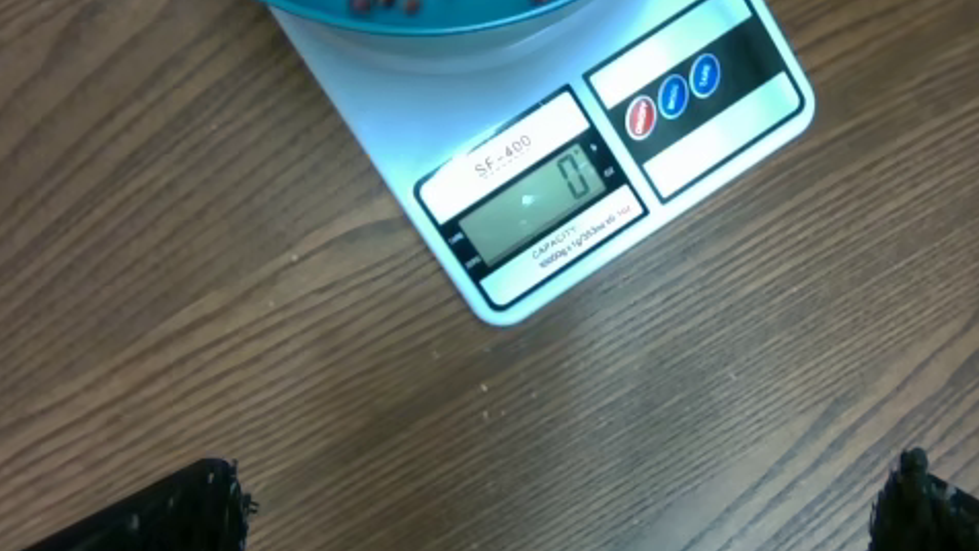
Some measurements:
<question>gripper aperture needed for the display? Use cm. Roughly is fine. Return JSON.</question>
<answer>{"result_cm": 2}</answer>
